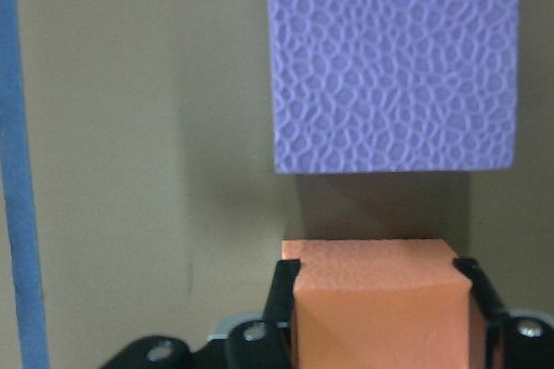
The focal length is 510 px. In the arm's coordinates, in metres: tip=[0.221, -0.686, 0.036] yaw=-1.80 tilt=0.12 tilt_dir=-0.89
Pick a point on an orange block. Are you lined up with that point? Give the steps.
Orange block: pixel (382, 305)
Where the gripper would land: (378, 287)
Offset right in the picture: about -0.002 m
Offset up in the picture: about 0.003 m
Picture right, in the arm's axes = (cos(yaw), sin(yaw)) = (cos(-1.80), sin(-1.80)) = (-0.227, -0.974)
Picture up, in the arm's axes = (-sin(yaw), cos(yaw)) = (0.974, -0.227)
Move = offset right * picture right + offset up * picture up = -0.002 * (-0.227, -0.974) + 0.003 * (0.974, -0.227) = (0.003, 0.001) m
Goal = tip + move = (0.221, -0.686) + (0.003, 0.001) = (0.224, -0.685) m
Distance to move = sqrt(0.003^2 + 0.001^2) = 0.003 m
Lined up (within 0.02 m)? 0.003 < 0.02, so yes
